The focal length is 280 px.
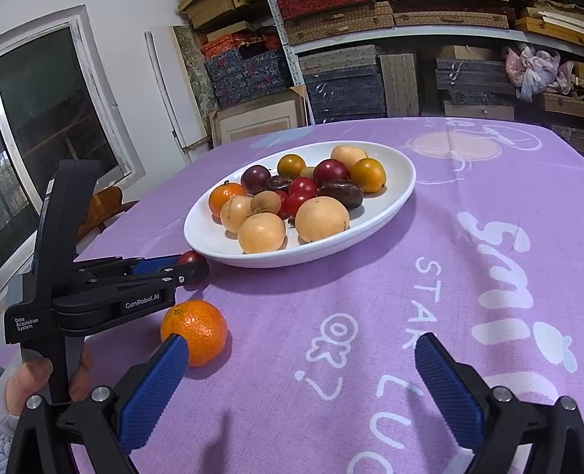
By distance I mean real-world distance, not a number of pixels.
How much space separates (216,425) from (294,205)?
0.659 ft

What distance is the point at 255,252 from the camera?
23.4cm

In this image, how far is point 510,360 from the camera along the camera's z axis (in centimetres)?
11.0

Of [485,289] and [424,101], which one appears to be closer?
[485,289]

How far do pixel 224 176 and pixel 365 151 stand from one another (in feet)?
0.963

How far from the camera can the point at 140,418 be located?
0.062 meters

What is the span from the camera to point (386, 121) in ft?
1.873

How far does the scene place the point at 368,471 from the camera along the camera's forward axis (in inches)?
3.63

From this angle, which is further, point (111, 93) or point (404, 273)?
point (111, 93)

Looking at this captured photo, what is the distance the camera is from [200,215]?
1.069 feet

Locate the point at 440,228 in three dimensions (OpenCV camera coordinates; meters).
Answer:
(0.134, -0.009, 0.224)

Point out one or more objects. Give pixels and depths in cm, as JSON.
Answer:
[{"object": "plate", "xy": [225, 256], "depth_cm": 21.0}, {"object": "loose mandarin", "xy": [196, 332], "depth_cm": 15.5}, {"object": "tomato", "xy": [191, 258], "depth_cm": 24.4}, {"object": "purple cloth", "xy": [440, 278], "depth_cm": 18.1}]

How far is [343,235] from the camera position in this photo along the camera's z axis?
19.1 cm

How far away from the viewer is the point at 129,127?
121.9 centimetres

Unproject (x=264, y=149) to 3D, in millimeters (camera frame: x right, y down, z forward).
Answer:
(-63, -200, 606)

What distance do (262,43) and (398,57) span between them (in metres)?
0.897

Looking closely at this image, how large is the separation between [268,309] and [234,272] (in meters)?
0.065

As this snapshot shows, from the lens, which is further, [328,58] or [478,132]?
[328,58]
